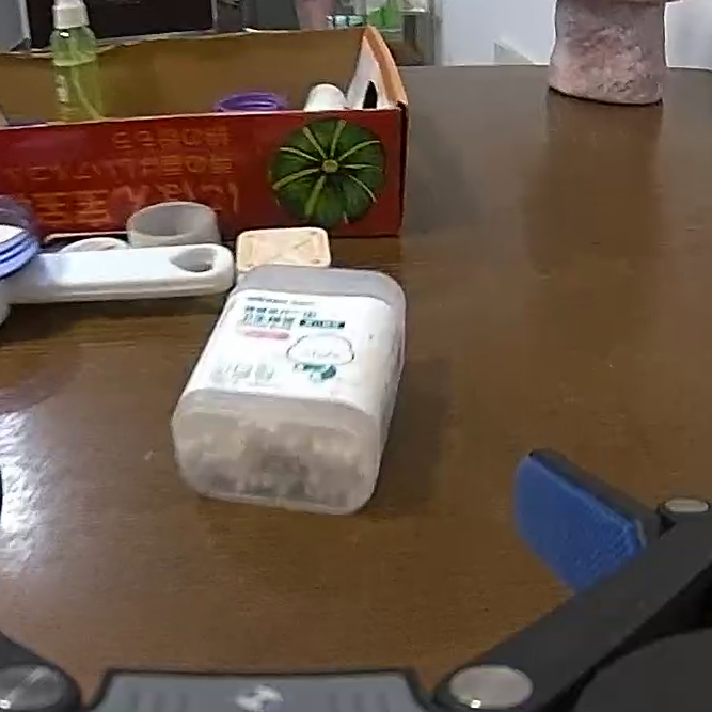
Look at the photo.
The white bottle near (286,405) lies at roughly 23.3 centimeters from the camera.
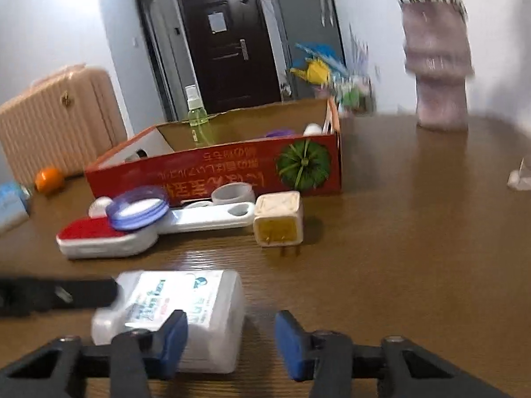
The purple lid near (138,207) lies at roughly 32.6 centimeters from the camera.
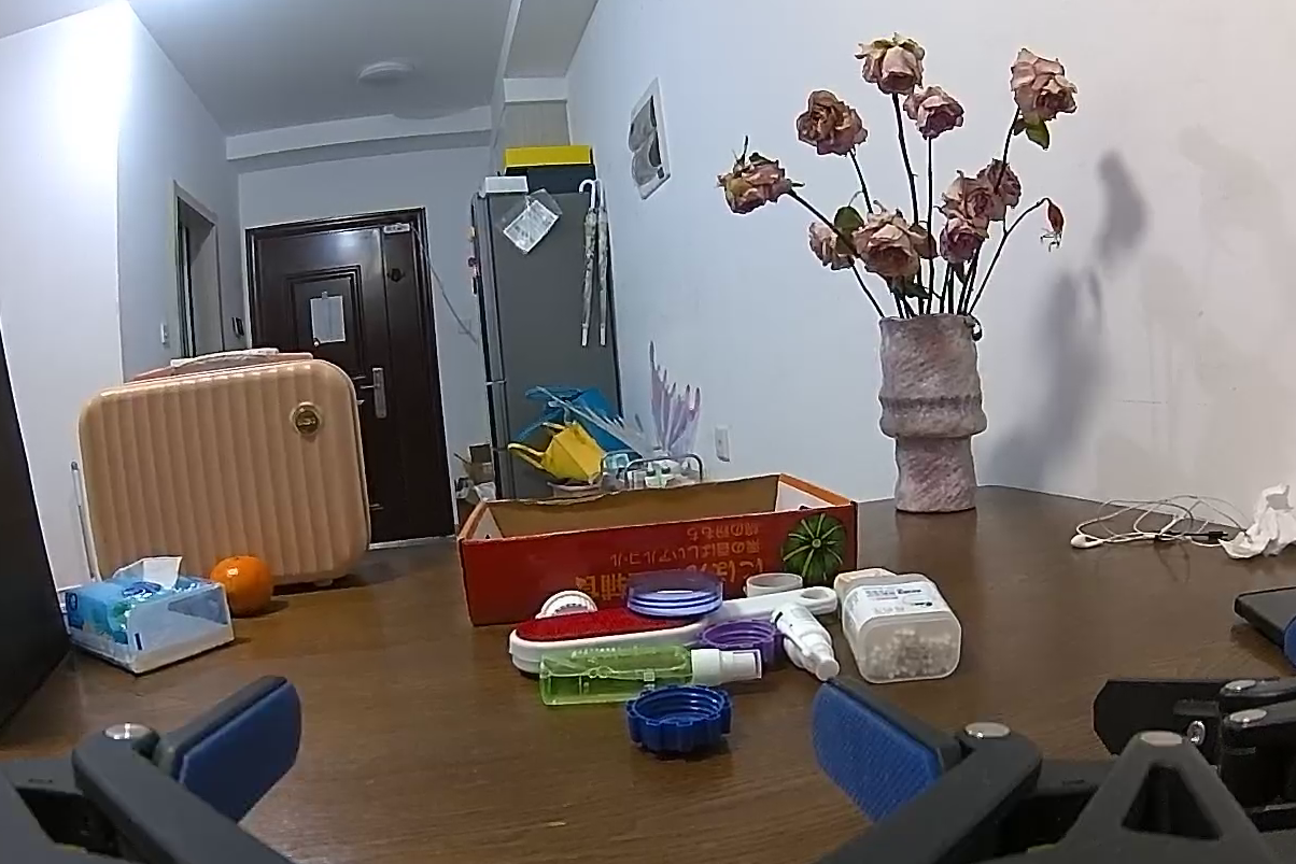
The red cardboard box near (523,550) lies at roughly 62.3 centimeters from the camera.
